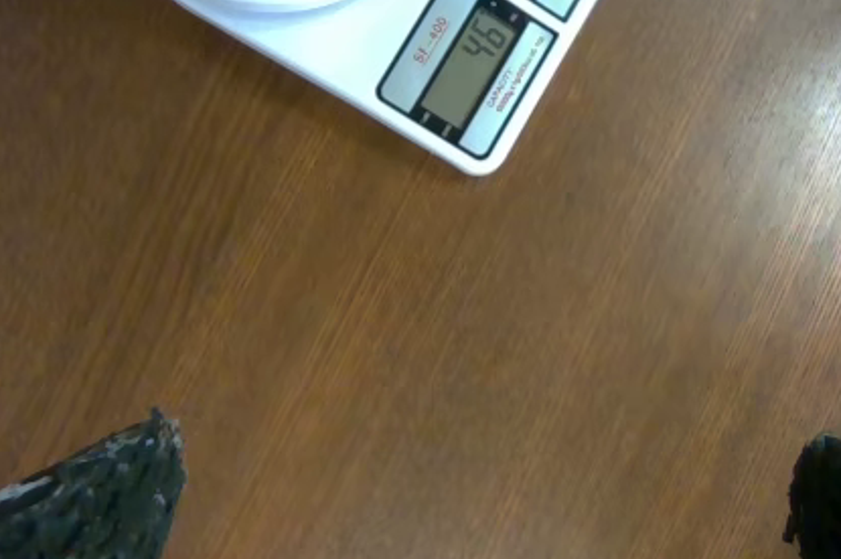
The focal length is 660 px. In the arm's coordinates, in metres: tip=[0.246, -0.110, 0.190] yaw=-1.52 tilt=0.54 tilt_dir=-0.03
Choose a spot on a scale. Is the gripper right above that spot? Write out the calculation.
Scale: pixel (418, 3)
Going straight down, the gripper lands at: (472, 346)
Offset right in the image: about -0.025 m
Offset up in the image: about 0.147 m
Image right, in the arm's axes = (cos(yaw), sin(yaw)) = (cos(-1.52), sin(-1.52)) = (0.051, -0.999)
Image up, in the arm's axes = (-sin(yaw), cos(yaw)) = (0.999, 0.051)
Move = offset right * image right + offset up * image up = -0.025 * (0.051, -0.999) + 0.147 * (0.999, 0.051) = (0.146, 0.032) m
Goal = tip + move = (0.246, -0.110) + (0.146, 0.032) = (0.392, -0.078) m
Distance to move = sqrt(0.146^2 + 0.032^2) = 0.149 m
Lined up (within 0.02 m)? 0.149 >= 0.02, so no
